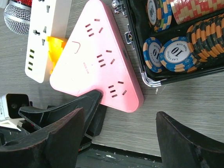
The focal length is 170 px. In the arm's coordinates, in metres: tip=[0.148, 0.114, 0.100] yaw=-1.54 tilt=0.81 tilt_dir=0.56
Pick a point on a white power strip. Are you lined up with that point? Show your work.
White power strip: pixel (46, 35)
Going straight down, the gripper lands at: (153, 94)
Gap right in the image ≈ -0.163 m
Gap up in the image ≈ 0.082 m
Image right, in the arm's axes = (cos(yaw), sin(yaw)) = (cos(-1.54), sin(-1.54)) = (0.031, -1.000)
Image up, in the arm's axes = (-sin(yaw), cos(yaw)) = (1.000, 0.031)
Move = gap right × image right + gap up × image up = -0.163 × (0.031, -1.000) + 0.082 × (1.000, 0.031) = (0.077, 0.166) m
Goal = tip + move = (0.148, 0.114) + (0.077, 0.166) = (0.225, 0.280) m
Length of the move = √(0.077² + 0.166²) = 0.183 m
Lined up (within 0.02 m)? 0.183 ≥ 0.02, so no
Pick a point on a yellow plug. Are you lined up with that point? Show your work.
Yellow plug: pixel (56, 49)
Going straight down, the gripper lands at: (153, 94)
Gap right in the image ≈ -0.144 m
Gap up in the image ≈ 0.061 m
Image right, in the arm's axes = (cos(yaw), sin(yaw)) = (cos(-1.54), sin(-1.54)) = (0.031, -1.000)
Image up, in the arm's axes = (-sin(yaw), cos(yaw)) = (1.000, 0.031)
Move = gap right × image right + gap up × image up = -0.144 × (0.031, -1.000) + 0.061 × (1.000, 0.031) = (0.057, 0.146) m
Goal = tip + move = (0.148, 0.114) + (0.057, 0.146) = (0.205, 0.260) m
Length of the move = √(0.057² + 0.146²) = 0.157 m
Lined up (within 0.02 m)? 0.157 ≥ 0.02, so no
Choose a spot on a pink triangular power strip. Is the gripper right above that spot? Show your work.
Pink triangular power strip: pixel (93, 58)
Going straight down, the gripper lands at: (153, 94)
Gap right in the image ≈ -0.073 m
Gap up in the image ≈ 0.047 m
Image right, in the arm's axes = (cos(yaw), sin(yaw)) = (cos(-1.54), sin(-1.54)) = (0.031, -1.000)
Image up, in the arm's axes = (-sin(yaw), cos(yaw)) = (1.000, 0.031)
Move = gap right × image right + gap up × image up = -0.073 × (0.031, -1.000) + 0.047 × (1.000, 0.031) = (0.045, 0.074) m
Goal = tip + move = (0.148, 0.114) + (0.045, 0.074) = (0.193, 0.188) m
Length of the move = √(0.045² + 0.074²) = 0.087 m
Lined up (within 0.02 m)? 0.087 ≥ 0.02, so no
